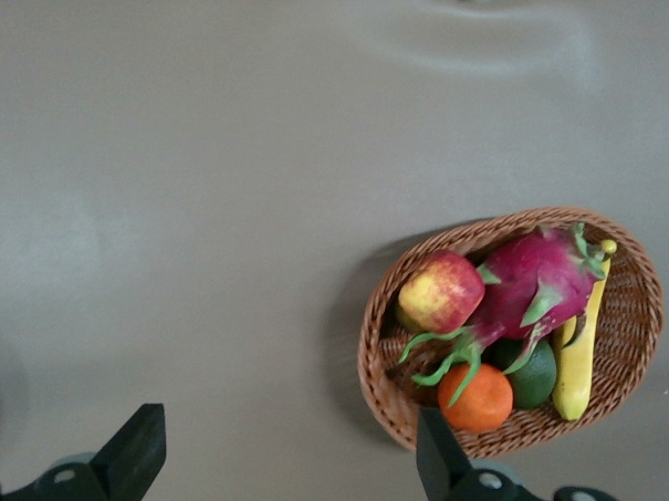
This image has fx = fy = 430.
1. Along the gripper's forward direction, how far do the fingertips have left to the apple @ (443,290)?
199 mm
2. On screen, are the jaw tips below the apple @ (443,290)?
yes
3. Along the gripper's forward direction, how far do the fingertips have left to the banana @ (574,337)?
256 mm
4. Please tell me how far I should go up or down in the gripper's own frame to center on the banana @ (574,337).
down 27 mm
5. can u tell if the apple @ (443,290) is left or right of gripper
right
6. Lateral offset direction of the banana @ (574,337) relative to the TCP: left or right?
right
